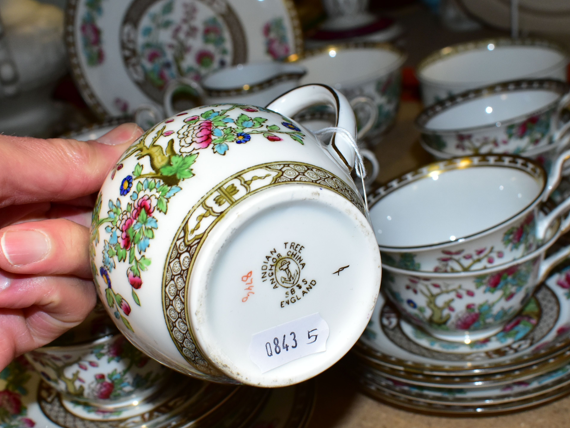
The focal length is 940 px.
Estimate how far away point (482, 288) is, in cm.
41.6
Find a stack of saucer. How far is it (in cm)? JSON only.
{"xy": [505, 355], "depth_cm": 40.6}
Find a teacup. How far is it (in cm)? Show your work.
Position in the image: (237, 242)
Edge pixels: (208, 379), (277, 98)
Size in the image = sqrt((277 - 208)^2 + (379 - 98)^2) = 289 px
Real size: about 9.5 cm
Depth = focal length * real size / size in the image = 940 * 9.5 / 289 = 30.9 cm
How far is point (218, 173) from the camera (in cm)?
30.3
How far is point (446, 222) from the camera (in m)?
0.480
